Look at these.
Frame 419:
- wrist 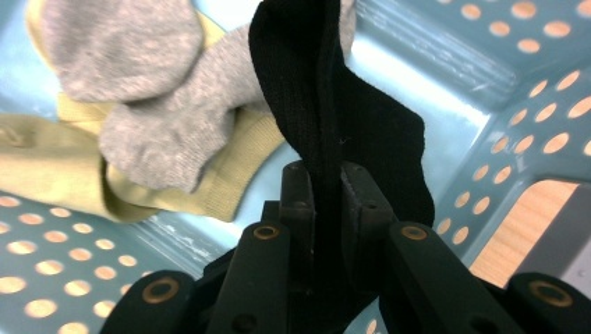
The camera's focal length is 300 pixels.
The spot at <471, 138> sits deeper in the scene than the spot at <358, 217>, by eighty millimetres.
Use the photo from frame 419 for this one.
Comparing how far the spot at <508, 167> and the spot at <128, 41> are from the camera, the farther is the spot at <128, 41>.
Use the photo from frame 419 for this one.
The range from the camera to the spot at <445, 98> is one hundred fifty-nine millimetres.
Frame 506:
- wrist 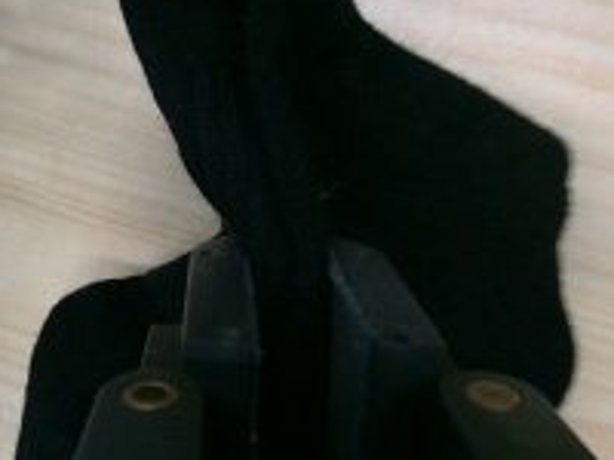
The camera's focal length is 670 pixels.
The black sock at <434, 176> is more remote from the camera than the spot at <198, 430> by seventy-five millimetres.
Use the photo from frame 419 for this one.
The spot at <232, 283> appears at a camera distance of fifty-six millimetres.
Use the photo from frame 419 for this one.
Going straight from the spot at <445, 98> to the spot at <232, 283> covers one hundred forty-nine millimetres.
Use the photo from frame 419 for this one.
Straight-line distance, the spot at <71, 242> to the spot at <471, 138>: two hundred seven millimetres.
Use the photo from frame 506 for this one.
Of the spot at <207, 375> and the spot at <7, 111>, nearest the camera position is the spot at <207, 375>.
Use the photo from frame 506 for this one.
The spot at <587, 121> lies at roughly one hundred fifty-four millimetres from the camera.
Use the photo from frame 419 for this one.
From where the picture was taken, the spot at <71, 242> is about one hundred forty-four millimetres away.
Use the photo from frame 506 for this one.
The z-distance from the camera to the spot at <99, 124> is one hundred forty-nine millimetres.
